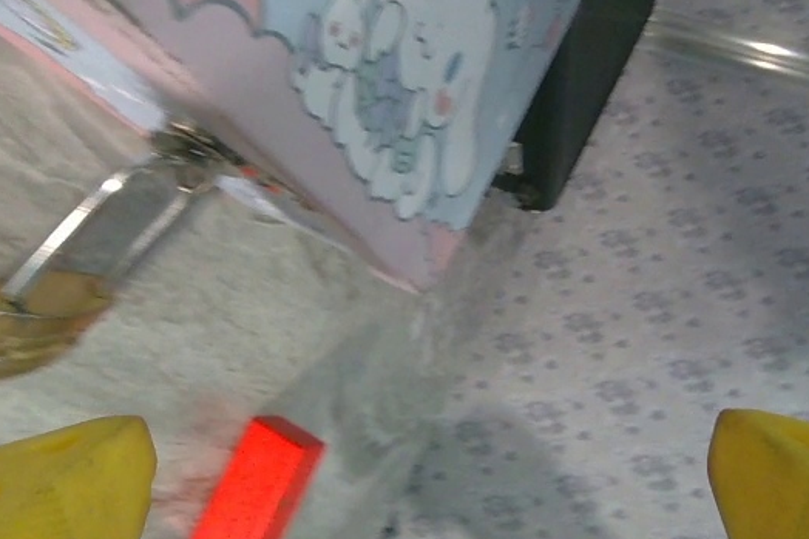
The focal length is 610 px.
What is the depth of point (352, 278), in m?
0.316
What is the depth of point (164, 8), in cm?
6.4
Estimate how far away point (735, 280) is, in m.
0.714
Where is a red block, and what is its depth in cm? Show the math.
Pixel: (264, 482)
Edges: (222, 478), (292, 514)
Span in the image = sqrt((292 - 222)^2 + (514 - 478)^2) = 79 px
Physical span ≈ 3.7 cm
Distance from the camera = focal length * physical span / span in the image = 610 * 3.7 / 79 = 28.6 cm
